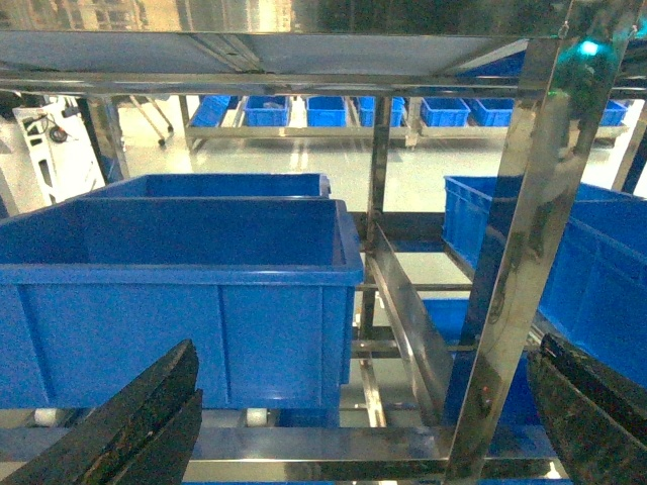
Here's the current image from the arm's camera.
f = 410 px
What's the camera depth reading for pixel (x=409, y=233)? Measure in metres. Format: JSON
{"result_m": 1.074}
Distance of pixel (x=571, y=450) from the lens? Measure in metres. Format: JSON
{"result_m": 0.087}
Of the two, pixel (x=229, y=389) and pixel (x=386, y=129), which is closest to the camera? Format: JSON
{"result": "pixel (x=229, y=389)"}
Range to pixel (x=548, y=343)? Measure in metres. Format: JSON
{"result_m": 0.096}
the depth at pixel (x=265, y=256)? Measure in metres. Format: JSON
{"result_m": 0.714}
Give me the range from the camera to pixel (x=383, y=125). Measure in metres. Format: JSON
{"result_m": 0.951}
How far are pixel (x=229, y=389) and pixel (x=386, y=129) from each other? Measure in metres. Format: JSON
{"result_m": 0.714}
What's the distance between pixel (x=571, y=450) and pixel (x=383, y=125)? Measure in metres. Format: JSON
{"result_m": 0.929}
